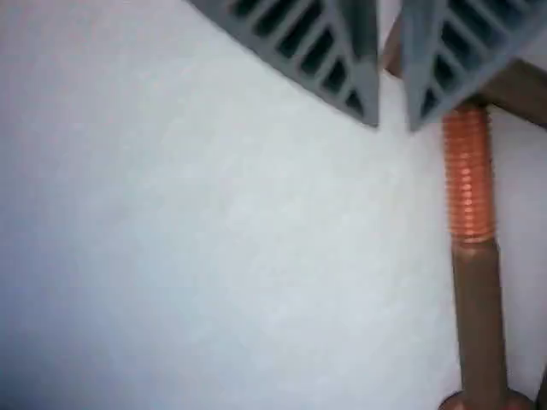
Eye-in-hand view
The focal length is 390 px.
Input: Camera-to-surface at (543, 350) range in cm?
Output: Close to 15.2 centimeters.
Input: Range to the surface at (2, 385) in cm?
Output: I'd estimate 16.8 centimeters.
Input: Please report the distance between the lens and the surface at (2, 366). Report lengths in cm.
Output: The depth is 17.1 centimeters.
